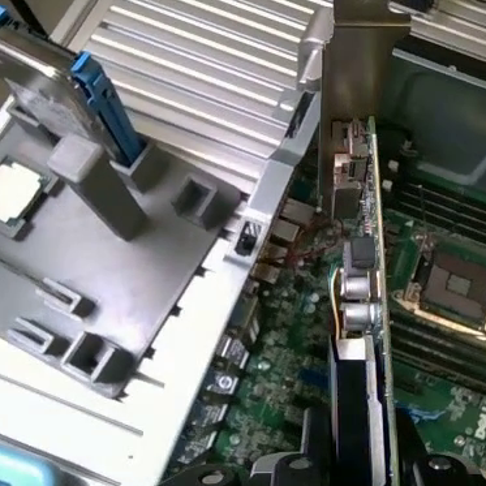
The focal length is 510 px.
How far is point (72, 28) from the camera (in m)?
0.52
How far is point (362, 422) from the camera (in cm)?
12.0
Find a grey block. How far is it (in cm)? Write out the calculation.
Position in the image: (78, 160)
Edge pixels: (84, 201), (115, 171)
Size in the image = √((115 − 84)² + (201 − 171)²) = 43 px
Real size ≈ 2.9 cm
Depth = focal length × real size ÷ size in the image = 510 × 2.9 ÷ 43 = 34.4 cm
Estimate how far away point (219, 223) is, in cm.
46.1
